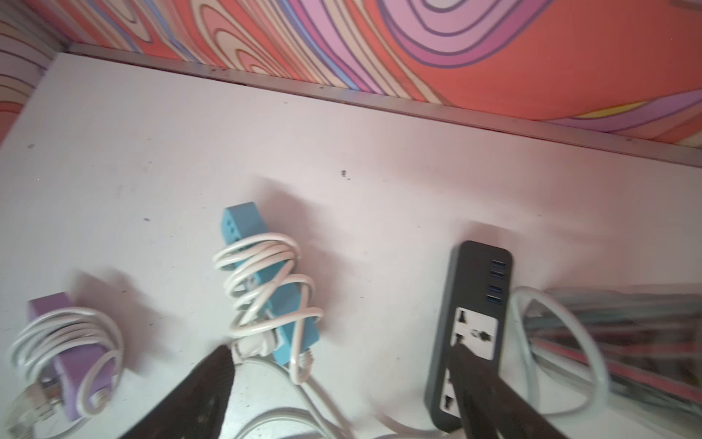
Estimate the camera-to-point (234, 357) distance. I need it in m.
approximately 0.227m

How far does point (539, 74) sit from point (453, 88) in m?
approximately 0.090m

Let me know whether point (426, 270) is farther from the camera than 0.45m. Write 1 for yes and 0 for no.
0

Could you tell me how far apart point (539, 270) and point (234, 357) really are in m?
approximately 0.316m

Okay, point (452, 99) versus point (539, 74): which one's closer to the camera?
point (539, 74)

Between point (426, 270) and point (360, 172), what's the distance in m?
approximately 0.138m

